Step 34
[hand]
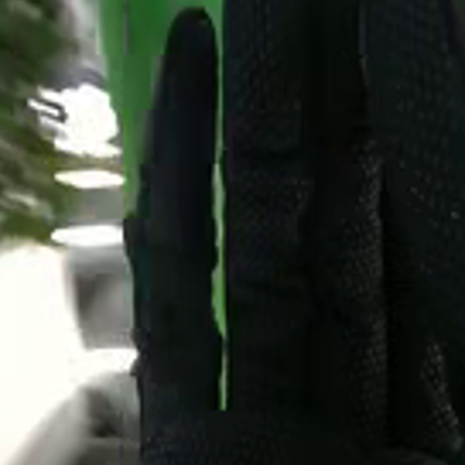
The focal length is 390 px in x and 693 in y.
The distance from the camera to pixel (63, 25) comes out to 2.51 m.
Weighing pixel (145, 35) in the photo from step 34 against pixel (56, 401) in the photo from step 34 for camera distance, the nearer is pixel (145, 35) in the photo from step 34.
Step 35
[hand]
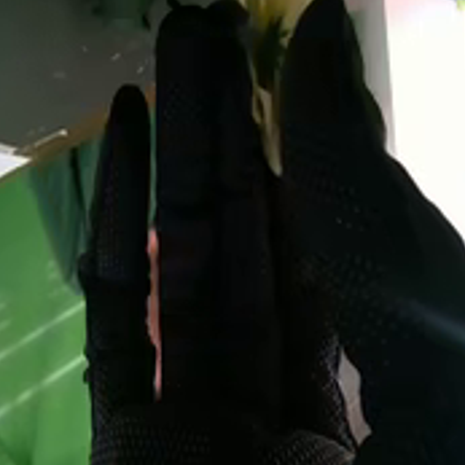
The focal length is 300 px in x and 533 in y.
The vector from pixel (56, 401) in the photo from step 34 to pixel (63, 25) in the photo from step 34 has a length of 1.52 m.
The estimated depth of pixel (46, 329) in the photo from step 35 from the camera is 1.17 m.
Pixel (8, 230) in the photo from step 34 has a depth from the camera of 2.77 m.
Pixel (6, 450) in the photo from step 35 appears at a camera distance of 1.12 m.
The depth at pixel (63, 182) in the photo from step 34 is 2.73 m.
